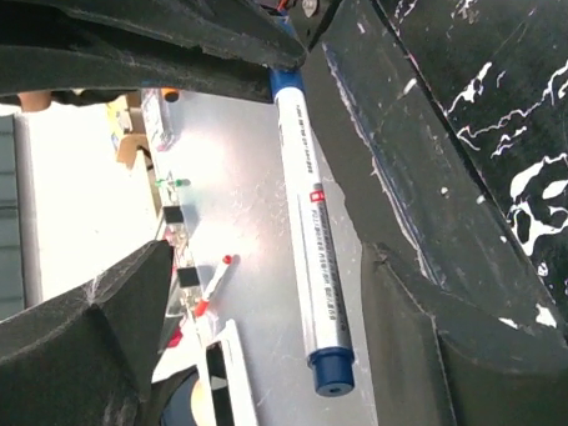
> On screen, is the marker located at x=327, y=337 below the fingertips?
Yes.
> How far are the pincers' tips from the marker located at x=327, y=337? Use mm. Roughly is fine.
The fingertips are 38mm from the marker located at x=327, y=337.
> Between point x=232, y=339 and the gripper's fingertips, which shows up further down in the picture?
In the picture, point x=232, y=339 appears further down.
